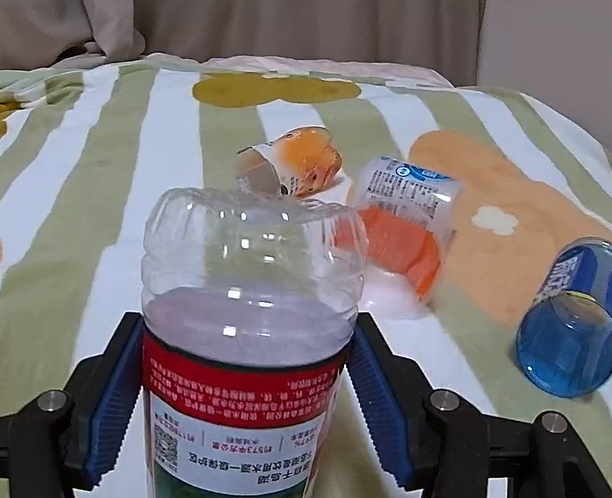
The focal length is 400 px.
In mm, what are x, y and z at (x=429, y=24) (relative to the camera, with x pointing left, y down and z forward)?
(-366, -607, 948)

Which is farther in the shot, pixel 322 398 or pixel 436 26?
pixel 436 26

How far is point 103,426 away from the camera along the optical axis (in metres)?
0.072

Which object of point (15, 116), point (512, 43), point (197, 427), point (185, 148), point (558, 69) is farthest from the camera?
point (512, 43)

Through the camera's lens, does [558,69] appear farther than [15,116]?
Yes

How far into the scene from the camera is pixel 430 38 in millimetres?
975

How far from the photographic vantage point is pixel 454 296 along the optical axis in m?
0.255

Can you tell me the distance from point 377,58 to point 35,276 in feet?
3.433

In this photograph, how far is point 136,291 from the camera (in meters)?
0.229

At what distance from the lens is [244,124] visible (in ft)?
1.462

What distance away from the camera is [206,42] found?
916mm

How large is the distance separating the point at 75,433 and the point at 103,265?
199 mm

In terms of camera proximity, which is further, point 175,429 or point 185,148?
point 185,148

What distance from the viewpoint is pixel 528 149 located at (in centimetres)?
43.0

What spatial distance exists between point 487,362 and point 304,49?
0.971 m

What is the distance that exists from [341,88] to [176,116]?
0.765ft

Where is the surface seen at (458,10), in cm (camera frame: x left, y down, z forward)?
(-45.3, -64.3, 91.2)

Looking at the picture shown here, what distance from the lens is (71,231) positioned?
28.0cm

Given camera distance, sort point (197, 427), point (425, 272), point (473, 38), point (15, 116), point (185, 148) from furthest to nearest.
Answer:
point (473, 38)
point (15, 116)
point (185, 148)
point (425, 272)
point (197, 427)

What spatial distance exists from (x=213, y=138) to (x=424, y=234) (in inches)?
10.80

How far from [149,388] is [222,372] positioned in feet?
0.083

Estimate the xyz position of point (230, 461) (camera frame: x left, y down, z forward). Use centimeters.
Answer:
(1.7, 5.3, 8.8)

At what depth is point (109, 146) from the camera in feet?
1.354
